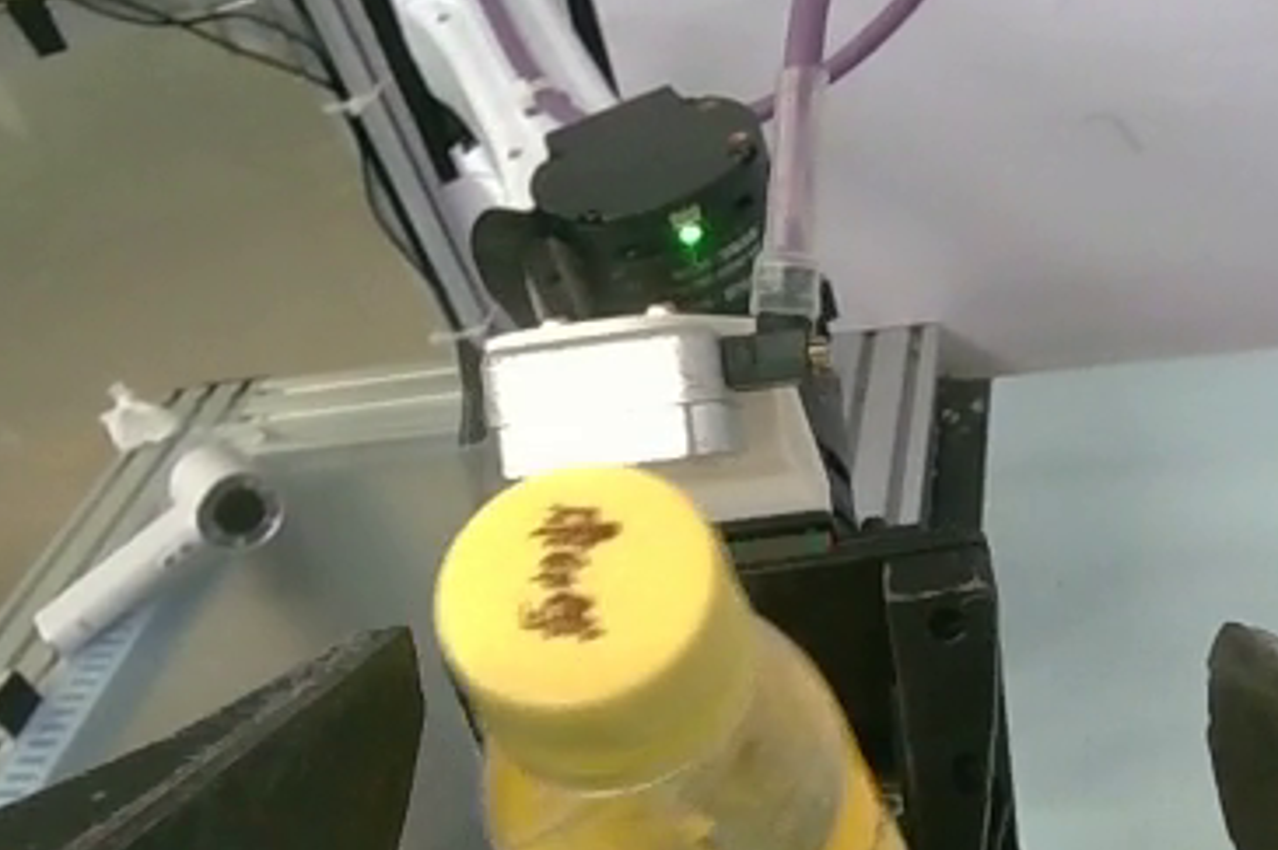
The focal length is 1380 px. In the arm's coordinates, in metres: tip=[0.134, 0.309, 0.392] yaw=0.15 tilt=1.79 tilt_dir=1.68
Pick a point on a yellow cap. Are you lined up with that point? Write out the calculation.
Yellow cap: at (589, 613)
Going straight down, the gripper lands: below the image
Offset right in the image: about -0.018 m
Offset up in the image: about -0.007 m, ignoring height (the point only appears above the landing spot because of the viewpoint)
Image right, in the arm's axes = (cos(yaw), sin(yaw)) = (cos(0.15), sin(0.15)) = (0.989, 0.149)
Image up, in the arm's axes = (-sin(yaw), cos(yaw)) = (-0.149, 0.989)
Move = offset right * image right + offset up * image up = -0.018 * (0.989, 0.149) + (-0.007) * (-0.149, 0.989) = (-0.017, -0.010) m
Target = tip + move = (0.134, 0.309) + (-0.017, -0.010) = (0.117, 0.299) m
Distance to move = sqrt((-0.017)^2 + (-0.010)^2) = 0.01972 m
Lined up (within 0.02 m)? 0.01972 < 0.02, so yes
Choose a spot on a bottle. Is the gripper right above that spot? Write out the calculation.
Bottle: at (691, 830)
Going straight down, the gripper lands: below the image
Offset right in the image: about -0.019 m
Offset up in the image: about -0.004 m
Image right, in the arm's axes = (cos(yaw), sin(yaw)) = (cos(0.15), sin(0.15)) = (0.989, 0.149)
Image up, in the arm's axes = (-sin(yaw), cos(yaw)) = (-0.149, 0.989)
Move = offset right * image right + offset up * image up = -0.019 * (0.989, 0.149) + (-0.004) * (-0.149, 0.989) = (-0.018, -0.007) m
Target = tip + move = (0.134, 0.309) + (-0.018, -0.007) = (0.116, 0.302) m
Distance to move = sqrt((-0.018)^2 + (-0.007)^2) = 0.019 m
Lined up (within 0.02 m)? 0.019 < 0.02, so yes
